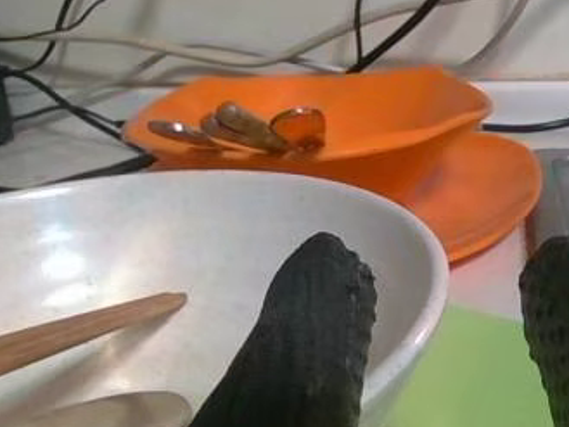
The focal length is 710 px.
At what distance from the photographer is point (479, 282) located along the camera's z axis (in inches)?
11.87

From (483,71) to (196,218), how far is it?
1.172ft

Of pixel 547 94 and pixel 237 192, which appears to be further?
pixel 547 94

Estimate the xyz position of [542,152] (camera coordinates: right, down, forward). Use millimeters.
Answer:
(175, -41, 453)

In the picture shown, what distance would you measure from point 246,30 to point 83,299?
1.219 feet

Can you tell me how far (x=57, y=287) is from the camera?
0.247 metres

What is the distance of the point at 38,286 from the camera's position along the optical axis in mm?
246

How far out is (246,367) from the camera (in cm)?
7.3

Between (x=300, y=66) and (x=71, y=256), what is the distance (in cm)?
33.2

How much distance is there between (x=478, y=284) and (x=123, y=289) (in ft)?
0.493

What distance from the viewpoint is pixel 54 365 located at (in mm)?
223

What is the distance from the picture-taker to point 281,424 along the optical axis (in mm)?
64

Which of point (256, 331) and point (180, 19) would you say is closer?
point (256, 331)

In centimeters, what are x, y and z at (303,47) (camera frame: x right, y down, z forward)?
(1.6, -12.7, 53.8)

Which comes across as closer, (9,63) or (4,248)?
(4,248)

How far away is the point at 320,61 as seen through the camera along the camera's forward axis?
1.775 feet

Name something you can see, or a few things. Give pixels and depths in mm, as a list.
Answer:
- white bowl (40, 248): 252 mm

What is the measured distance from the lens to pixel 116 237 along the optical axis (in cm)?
25.5
